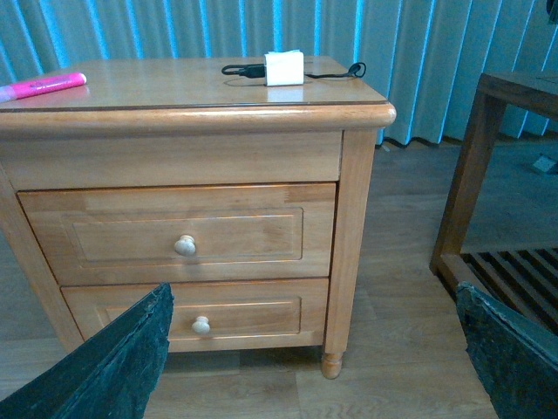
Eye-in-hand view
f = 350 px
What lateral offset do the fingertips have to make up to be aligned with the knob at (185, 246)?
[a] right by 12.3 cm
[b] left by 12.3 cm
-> b
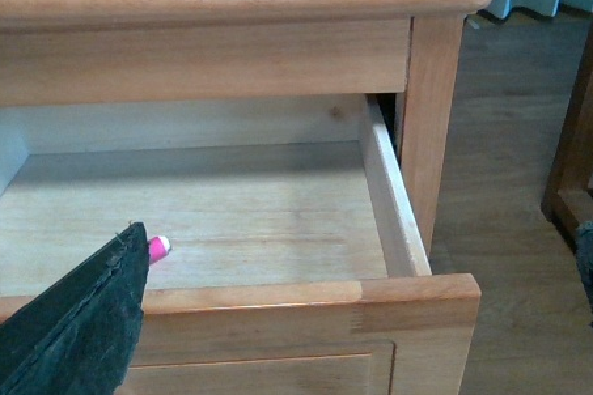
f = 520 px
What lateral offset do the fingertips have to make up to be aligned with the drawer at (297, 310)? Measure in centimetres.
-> left by 1.5 cm
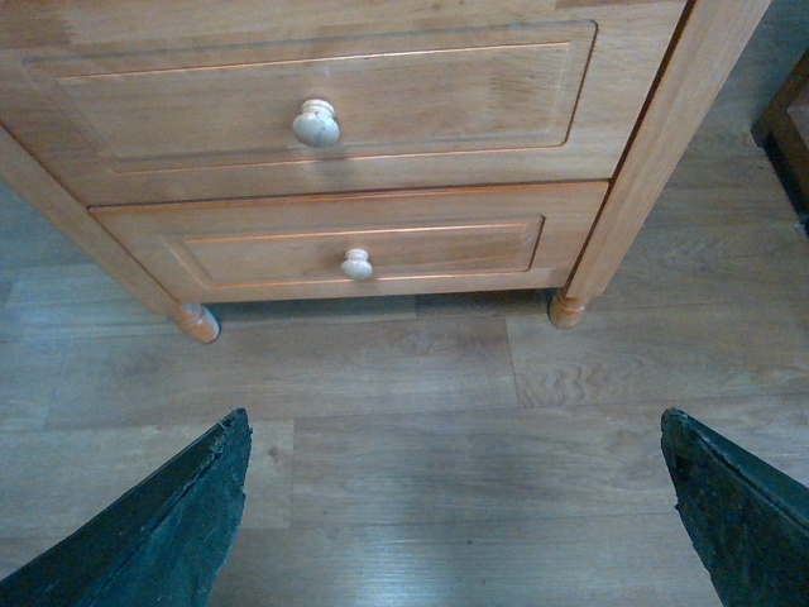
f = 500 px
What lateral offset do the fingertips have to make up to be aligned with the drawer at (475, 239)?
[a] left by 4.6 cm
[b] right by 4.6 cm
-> b
